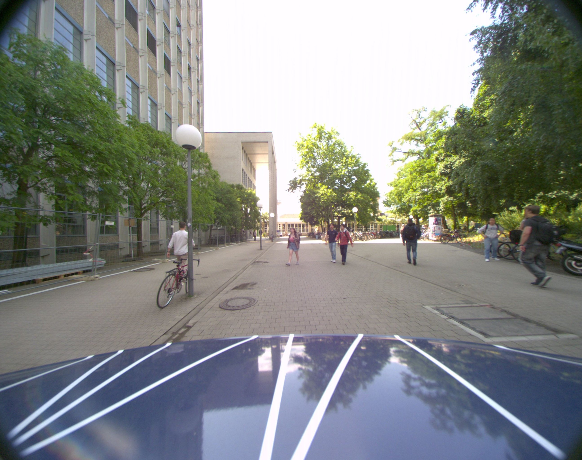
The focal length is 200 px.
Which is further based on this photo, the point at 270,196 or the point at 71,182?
the point at 270,196

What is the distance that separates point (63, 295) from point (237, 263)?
5.91 metres

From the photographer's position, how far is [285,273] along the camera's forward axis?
8010 millimetres

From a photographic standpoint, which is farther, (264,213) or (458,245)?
(264,213)

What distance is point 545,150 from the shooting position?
5984 millimetres

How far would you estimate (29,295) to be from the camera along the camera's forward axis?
5.17 meters

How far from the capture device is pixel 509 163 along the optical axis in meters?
7.17

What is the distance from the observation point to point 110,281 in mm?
6508

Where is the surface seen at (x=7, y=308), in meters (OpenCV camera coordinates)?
(-5.97, 1.59, 4.28)

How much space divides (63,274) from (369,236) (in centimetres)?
2400

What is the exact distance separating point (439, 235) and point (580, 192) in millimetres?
12180

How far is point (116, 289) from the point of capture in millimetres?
5680

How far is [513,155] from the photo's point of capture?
742 cm

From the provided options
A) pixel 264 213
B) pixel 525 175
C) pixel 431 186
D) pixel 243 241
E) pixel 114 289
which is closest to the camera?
pixel 114 289

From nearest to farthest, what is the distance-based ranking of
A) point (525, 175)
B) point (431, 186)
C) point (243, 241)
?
point (525, 175), point (431, 186), point (243, 241)

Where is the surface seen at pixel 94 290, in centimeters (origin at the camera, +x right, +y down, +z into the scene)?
(-544, 159, 562)

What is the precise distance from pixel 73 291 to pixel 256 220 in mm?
22062

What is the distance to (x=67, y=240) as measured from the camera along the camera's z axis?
13.3m

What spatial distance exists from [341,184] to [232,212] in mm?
19657

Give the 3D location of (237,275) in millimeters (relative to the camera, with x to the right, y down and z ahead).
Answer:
(-2045, 1625, 7611)

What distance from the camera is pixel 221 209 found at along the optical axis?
21623mm

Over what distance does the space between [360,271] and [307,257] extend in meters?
4.67

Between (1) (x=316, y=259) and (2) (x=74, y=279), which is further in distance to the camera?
(1) (x=316, y=259)
